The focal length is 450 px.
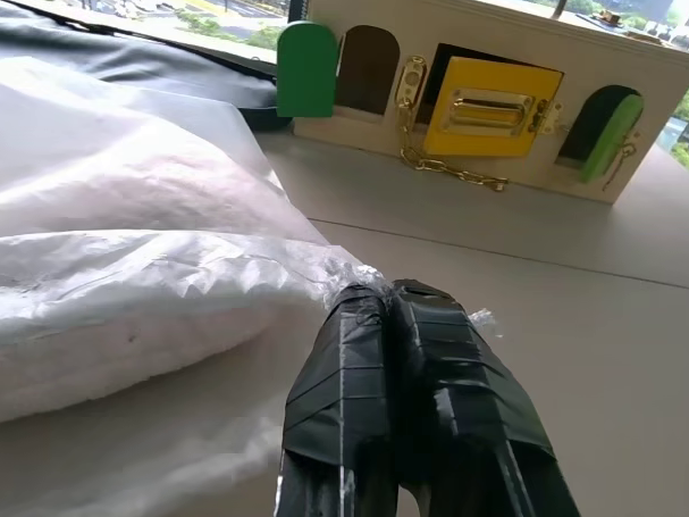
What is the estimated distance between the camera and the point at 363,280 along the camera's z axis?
9.6 centimetres

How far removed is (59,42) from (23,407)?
0.381 m

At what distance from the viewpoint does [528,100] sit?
302 millimetres

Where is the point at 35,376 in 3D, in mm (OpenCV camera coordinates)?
(-72, 28, 102)

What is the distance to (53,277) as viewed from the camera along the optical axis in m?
0.101

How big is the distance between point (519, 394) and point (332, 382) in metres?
0.027

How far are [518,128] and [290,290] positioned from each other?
267 mm

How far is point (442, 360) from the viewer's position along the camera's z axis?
0.065m

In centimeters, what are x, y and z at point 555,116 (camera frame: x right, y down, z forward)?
(14.7, -9.9, 31.1)

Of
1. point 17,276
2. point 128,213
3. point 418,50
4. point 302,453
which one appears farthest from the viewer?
point 418,50

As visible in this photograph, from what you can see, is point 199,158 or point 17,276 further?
point 199,158

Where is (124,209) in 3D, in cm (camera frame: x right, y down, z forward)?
(-7.1, -1.6, 14.0)

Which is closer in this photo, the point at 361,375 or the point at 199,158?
the point at 361,375

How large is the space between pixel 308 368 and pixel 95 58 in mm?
398

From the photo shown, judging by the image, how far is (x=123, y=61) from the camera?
0.366 m

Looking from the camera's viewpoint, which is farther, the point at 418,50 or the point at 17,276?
the point at 418,50

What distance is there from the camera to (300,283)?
4.04 inches

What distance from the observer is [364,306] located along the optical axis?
83mm

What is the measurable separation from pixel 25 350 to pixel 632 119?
361 millimetres

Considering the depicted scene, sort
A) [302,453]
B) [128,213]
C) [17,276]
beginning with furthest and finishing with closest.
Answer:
[128,213], [17,276], [302,453]

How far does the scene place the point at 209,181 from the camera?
0.164 meters

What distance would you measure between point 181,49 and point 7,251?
0.361 m

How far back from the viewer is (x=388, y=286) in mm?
94
